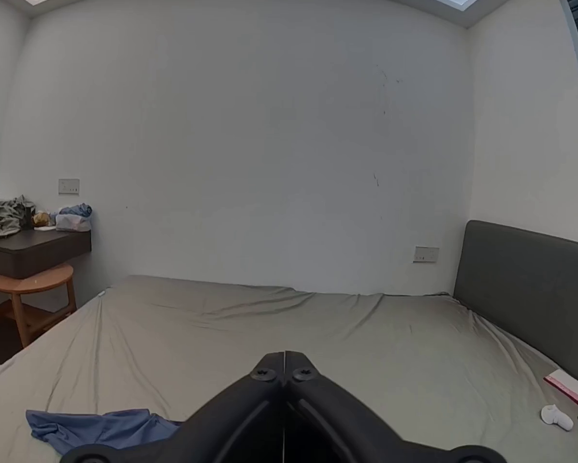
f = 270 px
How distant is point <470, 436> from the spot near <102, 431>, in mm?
Taking depth into account, the spot near <102, 431> and point <470, 436> are 896 millimetres apart.

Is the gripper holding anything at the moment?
No, its black jaws are closed and don't appear to be holding anything.

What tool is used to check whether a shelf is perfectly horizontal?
A spirit level

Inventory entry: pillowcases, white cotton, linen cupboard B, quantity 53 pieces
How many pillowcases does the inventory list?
53 pieces

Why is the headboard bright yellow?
The headboard isn't yellow; it's dark grey.

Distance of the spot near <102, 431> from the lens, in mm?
The camera is separated from the spot near <102, 431> by 406 millimetres.

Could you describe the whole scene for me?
A bed with a wrinkled beige sheet stands against a plain white wall, with a dark grey headboard on the right. A blue cloth and a small white object lie on the bed, and on the left a wooden stool sits by a dark desk with some fabric items on it. The gripper's black jaws reach in from the bottom.

